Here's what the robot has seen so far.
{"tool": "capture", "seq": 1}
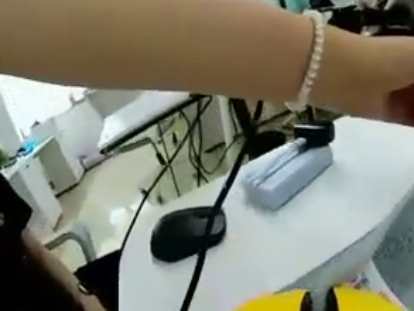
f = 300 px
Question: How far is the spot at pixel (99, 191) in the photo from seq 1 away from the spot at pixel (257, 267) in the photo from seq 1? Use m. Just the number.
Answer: 3.41

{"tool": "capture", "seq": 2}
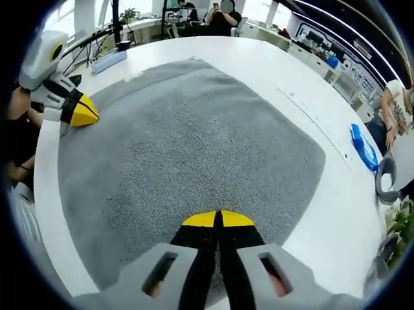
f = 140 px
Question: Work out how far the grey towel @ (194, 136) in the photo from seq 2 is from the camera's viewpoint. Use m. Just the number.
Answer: 0.16

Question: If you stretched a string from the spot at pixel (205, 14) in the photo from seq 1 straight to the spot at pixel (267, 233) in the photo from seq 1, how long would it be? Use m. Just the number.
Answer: 0.23

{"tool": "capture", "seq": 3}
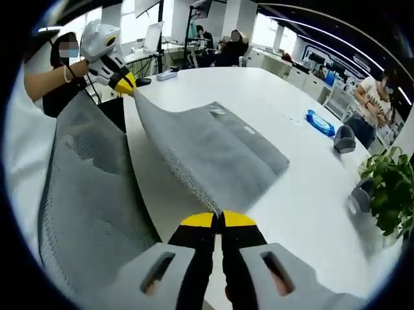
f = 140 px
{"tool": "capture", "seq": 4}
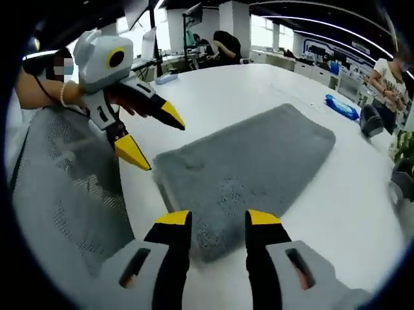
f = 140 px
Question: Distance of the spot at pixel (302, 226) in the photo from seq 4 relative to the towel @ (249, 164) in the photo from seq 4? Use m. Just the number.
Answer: 0.12

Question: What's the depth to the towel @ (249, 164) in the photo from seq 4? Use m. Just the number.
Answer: 0.21

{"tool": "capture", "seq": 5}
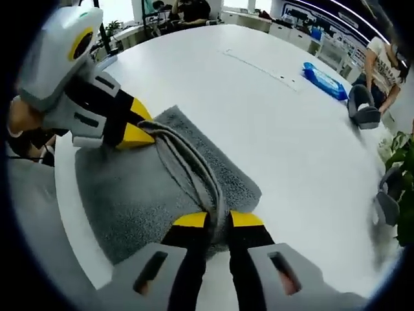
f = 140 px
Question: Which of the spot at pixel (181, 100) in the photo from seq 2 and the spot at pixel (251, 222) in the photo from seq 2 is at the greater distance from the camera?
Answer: spot at pixel (181, 100) in the photo from seq 2

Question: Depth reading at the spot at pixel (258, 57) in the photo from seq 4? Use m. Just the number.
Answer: 2.65

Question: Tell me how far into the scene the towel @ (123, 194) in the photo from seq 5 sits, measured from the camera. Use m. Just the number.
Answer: 0.12

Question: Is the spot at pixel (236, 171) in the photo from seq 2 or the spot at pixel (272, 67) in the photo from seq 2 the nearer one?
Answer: spot at pixel (236, 171) in the photo from seq 2

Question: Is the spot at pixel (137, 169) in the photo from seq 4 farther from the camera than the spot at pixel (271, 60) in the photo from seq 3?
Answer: No.

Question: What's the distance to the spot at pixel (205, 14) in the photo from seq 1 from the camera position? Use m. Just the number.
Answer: 0.14

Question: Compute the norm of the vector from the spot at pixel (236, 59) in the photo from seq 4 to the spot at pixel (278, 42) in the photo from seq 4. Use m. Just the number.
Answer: 4.55

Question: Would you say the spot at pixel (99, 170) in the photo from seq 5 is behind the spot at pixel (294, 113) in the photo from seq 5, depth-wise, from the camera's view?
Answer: No.

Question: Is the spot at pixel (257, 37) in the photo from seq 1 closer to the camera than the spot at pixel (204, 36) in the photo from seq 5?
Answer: Yes.

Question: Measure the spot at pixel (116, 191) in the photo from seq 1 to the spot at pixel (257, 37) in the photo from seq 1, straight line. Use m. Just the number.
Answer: 3.16

